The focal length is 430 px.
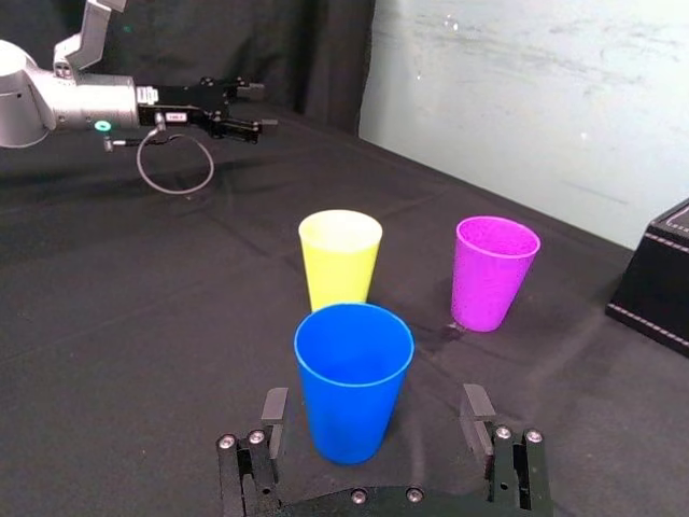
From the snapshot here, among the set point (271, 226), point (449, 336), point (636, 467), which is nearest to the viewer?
point (636, 467)

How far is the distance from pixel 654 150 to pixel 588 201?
12.9cm

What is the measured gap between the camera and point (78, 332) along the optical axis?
1.102ft

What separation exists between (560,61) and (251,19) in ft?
1.95

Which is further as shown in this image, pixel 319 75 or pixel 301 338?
pixel 319 75

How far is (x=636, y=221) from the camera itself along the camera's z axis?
70.3 centimetres

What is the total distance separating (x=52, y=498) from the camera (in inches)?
9.05

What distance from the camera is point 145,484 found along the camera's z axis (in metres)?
0.24

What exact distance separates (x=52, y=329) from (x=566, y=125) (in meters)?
0.80

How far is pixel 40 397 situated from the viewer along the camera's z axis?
0.28 m

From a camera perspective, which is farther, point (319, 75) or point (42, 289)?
point (319, 75)

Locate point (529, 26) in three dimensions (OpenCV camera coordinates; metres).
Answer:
(0.319, -0.423, 0.743)

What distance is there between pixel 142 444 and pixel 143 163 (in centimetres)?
48.8

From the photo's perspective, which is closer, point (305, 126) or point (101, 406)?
point (101, 406)

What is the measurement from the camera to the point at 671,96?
0.62 m

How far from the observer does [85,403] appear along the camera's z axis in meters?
0.28

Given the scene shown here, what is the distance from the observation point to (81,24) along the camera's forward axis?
769 mm

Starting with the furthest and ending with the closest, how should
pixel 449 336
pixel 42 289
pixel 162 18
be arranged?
pixel 162 18, pixel 42 289, pixel 449 336

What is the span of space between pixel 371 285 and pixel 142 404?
215 mm

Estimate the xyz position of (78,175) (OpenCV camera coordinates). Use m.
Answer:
(-0.378, -0.126, 0.587)

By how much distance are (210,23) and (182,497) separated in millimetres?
882

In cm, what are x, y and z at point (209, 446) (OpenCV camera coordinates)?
(-8.6, 11.2, 26.0)

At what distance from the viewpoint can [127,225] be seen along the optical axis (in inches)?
18.81
